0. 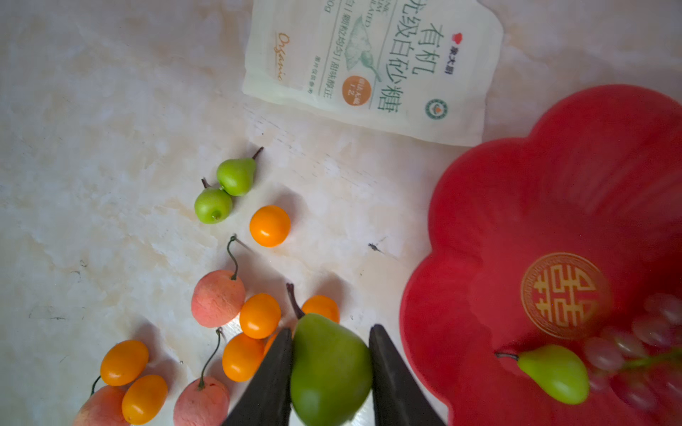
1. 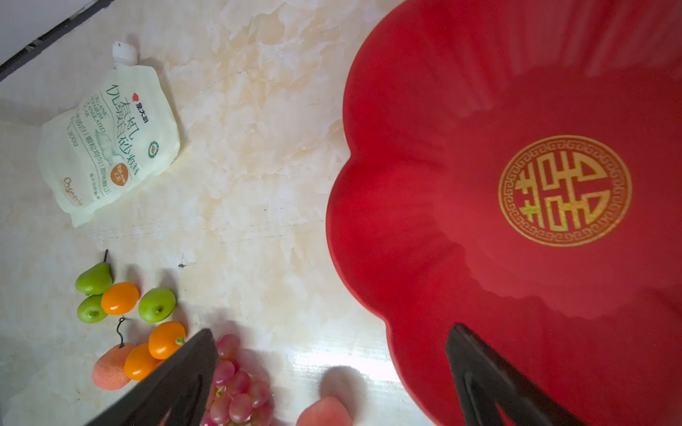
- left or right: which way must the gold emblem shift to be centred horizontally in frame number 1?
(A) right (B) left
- B
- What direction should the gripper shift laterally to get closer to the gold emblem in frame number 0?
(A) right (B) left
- A
